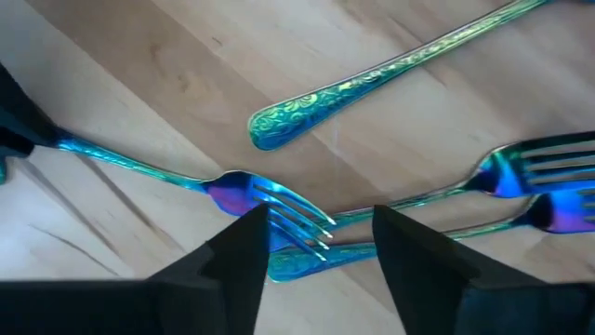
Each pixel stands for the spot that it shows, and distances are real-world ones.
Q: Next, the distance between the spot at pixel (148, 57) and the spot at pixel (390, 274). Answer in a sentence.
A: As the crow flies, the spot at pixel (148, 57) to the spot at pixel (390, 274) is 148 mm.
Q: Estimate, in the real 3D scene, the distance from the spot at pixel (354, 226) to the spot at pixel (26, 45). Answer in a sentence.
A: The Euclidean distance from the spot at pixel (354, 226) to the spot at pixel (26, 45) measures 200 mm.
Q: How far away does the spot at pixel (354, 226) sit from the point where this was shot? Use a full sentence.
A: The distance from the camera to the spot at pixel (354, 226) comes out to 138 mm.
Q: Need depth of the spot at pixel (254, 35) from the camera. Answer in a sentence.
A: The camera is separated from the spot at pixel (254, 35) by 138 mm.
